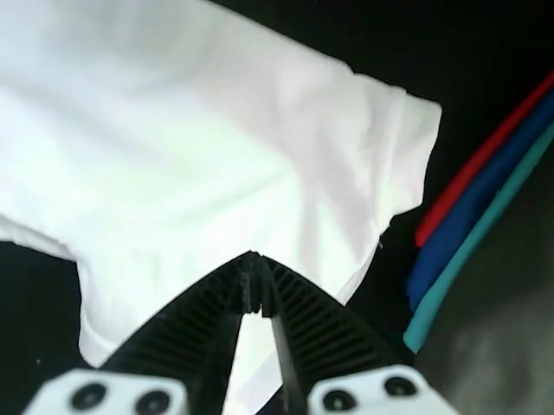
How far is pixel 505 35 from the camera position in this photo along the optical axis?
228mm

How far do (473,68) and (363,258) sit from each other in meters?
0.128

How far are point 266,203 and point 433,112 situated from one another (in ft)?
0.365

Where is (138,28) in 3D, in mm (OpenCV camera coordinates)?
(-72, -93, 212)

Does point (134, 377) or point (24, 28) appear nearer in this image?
point (134, 377)

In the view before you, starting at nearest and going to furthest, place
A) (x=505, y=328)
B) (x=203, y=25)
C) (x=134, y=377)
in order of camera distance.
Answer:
(x=134, y=377), (x=505, y=328), (x=203, y=25)

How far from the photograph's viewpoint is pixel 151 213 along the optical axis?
224 mm

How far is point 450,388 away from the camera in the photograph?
6.81 inches

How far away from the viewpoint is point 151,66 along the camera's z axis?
8.47 inches

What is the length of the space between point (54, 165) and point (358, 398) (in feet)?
0.669

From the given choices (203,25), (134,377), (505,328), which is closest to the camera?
(134,377)

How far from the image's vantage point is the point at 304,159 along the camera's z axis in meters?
0.228

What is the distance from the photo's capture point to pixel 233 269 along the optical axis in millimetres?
123

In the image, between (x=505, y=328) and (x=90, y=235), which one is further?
(x=90, y=235)

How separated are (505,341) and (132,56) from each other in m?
0.228

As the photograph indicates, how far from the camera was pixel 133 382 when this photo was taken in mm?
76

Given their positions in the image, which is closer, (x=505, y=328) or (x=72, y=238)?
(x=505, y=328)

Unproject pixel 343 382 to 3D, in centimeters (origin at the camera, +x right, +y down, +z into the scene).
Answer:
(1.4, 3.5, 7.7)

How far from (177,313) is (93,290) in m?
0.155

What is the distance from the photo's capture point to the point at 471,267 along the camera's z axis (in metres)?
0.191

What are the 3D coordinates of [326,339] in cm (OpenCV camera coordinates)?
(1.2, 3.2, 9.1)

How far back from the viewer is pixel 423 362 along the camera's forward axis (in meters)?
0.189

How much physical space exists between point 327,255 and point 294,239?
2.2 centimetres
